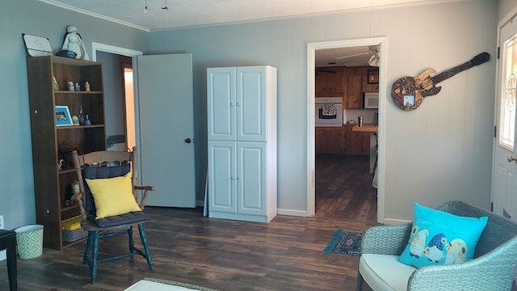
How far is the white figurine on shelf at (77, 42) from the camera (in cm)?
418.8
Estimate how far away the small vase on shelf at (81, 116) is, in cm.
436.5
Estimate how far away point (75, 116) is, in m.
4.172
